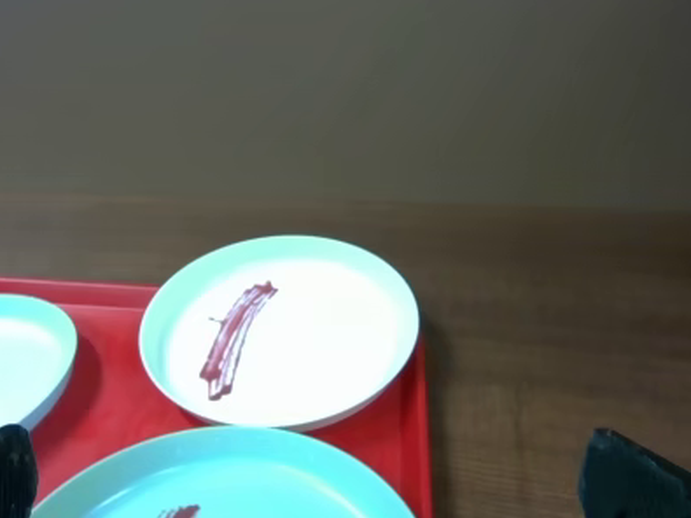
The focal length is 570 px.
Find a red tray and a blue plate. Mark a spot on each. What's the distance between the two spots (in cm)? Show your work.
Red tray: at (112, 412), depth ≈ 34.4 cm
Blue plate: at (214, 494), depth ≈ 28.0 cm
Difference across the image ≈ 7.6 cm
Depth difference = 34.4 - 28.0 = 6.4 cm
Distance = √(difference across the image² + depth difference²) = √(7.6² + 6.4²) = 9.9 cm
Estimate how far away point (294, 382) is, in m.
0.352
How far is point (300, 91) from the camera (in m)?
0.578
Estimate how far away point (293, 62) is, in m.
0.566
